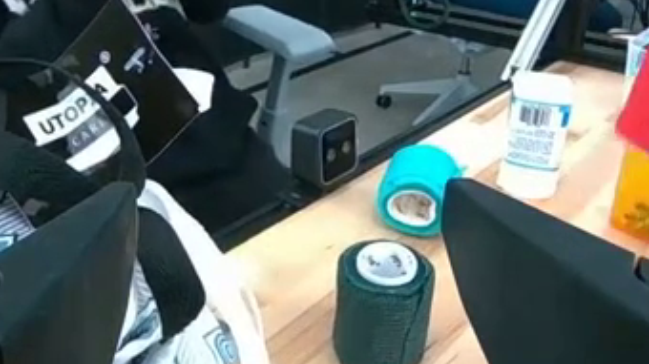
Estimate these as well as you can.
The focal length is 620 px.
What's the left-right separation from the fingertips to the green tape roll located at x=386, y=275, in cm? Roughly is fine.
5 to the right
lateral delta fingertips to the small white labelled bottle located at x=543, y=92
(in cm) Roughly is fine.
20 to the right
depth from camera for the green tape roll located at x=386, y=275
(in cm) Roughly is fine. Number only.
29
